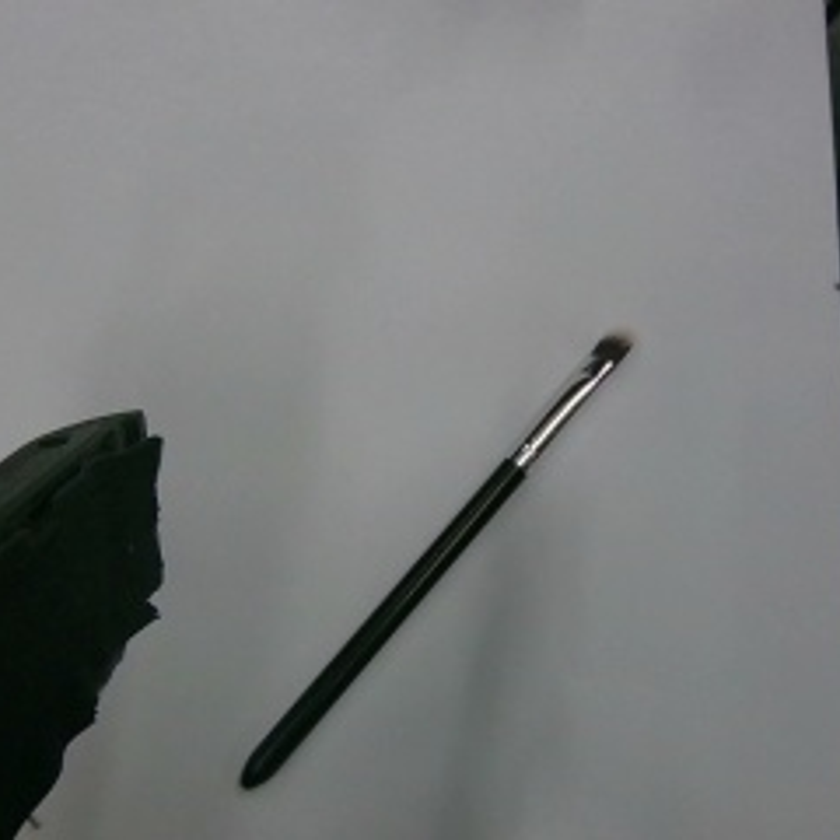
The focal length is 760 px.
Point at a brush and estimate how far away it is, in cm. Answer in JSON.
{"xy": [439, 565], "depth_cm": 19.8}
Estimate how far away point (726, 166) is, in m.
0.244
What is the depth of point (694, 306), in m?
0.227
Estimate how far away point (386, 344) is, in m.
0.221
